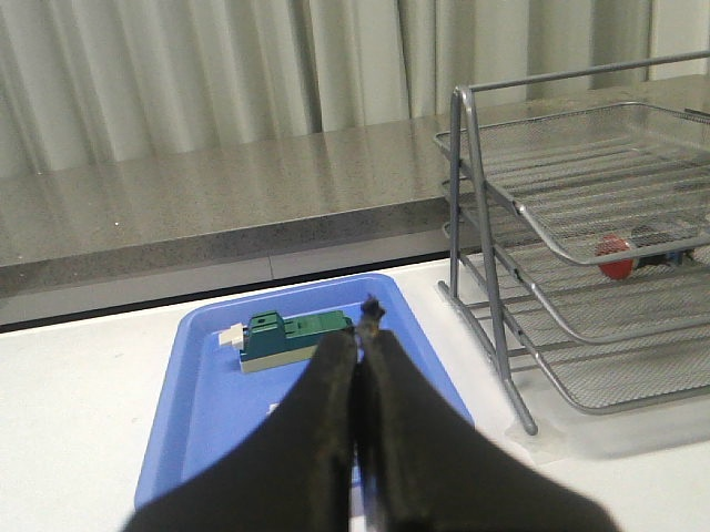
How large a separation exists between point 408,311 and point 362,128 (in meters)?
0.743

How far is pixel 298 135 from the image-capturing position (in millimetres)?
1248

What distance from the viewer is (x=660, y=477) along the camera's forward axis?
39.4 cm

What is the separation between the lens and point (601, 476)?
0.402 metres

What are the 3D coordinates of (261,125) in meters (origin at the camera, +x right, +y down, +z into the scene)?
(-0.216, -0.264, 1.244)

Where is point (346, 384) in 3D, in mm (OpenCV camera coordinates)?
(-2, 25, 96)

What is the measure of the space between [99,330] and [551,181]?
1.904 feet

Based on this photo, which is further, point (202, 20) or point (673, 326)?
point (202, 20)

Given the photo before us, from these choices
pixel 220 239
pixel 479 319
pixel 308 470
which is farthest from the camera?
pixel 220 239

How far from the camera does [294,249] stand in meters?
0.745

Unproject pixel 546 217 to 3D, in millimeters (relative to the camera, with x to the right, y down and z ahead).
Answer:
(170, -21, 486)

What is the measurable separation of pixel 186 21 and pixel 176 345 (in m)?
0.820

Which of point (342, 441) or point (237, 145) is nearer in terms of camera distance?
point (342, 441)

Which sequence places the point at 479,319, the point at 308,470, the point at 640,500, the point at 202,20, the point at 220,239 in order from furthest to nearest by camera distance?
the point at 202,20 > the point at 220,239 > the point at 479,319 > the point at 640,500 > the point at 308,470

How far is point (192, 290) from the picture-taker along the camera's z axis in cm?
75.4

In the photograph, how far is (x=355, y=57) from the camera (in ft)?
3.922

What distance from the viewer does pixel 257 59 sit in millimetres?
1198

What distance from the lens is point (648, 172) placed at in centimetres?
54.1

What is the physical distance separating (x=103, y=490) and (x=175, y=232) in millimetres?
364

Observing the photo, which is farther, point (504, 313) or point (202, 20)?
point (202, 20)

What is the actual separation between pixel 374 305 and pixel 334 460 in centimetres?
8.1

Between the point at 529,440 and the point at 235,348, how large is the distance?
0.295 metres

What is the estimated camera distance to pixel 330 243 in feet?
2.452
